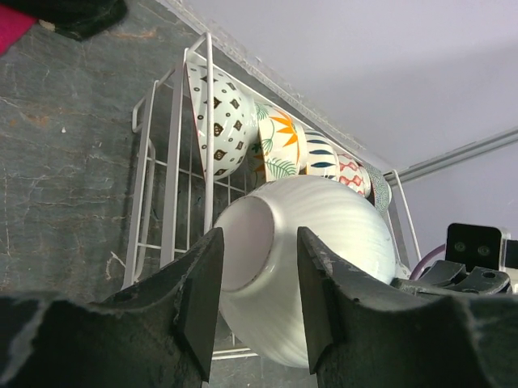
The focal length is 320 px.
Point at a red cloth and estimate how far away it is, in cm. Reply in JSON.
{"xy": [14, 23], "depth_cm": 28.2}
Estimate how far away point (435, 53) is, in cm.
55.4
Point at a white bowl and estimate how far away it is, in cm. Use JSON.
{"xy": [261, 309], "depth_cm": 15.3}
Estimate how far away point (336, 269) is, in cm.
9.4
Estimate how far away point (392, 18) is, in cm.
49.1
